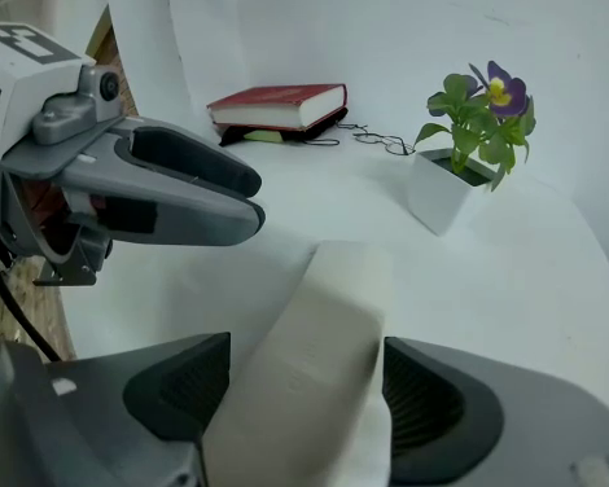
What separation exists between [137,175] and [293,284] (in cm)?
12.6

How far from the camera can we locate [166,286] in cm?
16.2

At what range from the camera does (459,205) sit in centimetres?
13.4

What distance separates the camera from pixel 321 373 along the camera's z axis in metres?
0.074

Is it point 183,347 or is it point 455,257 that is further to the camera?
point 455,257

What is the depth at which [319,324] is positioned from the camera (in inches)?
3.57

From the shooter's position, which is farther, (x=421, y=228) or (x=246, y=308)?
(x=421, y=228)

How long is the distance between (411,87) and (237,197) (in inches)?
16.74

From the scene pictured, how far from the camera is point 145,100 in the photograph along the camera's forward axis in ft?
1.349

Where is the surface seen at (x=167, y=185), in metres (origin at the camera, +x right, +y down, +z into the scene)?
(-0.061, -0.026, 0.075)

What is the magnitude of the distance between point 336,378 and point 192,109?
549 mm

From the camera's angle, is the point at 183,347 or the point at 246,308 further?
the point at 246,308

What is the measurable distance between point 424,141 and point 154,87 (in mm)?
698

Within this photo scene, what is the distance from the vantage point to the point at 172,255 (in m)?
0.189

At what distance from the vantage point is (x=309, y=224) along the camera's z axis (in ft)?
0.669

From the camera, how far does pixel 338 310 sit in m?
0.095

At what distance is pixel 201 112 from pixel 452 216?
1.738 ft

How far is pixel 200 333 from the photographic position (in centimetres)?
13.1

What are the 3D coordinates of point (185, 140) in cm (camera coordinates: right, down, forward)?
(-8.3, -7.2, 11.5)

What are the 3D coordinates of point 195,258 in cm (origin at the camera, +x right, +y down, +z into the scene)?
(-11.2, 1.5, 18.4)

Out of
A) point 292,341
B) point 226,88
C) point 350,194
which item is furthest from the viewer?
point 226,88

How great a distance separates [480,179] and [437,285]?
4.08 inches

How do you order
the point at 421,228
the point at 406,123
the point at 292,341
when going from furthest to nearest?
the point at 406,123, the point at 421,228, the point at 292,341
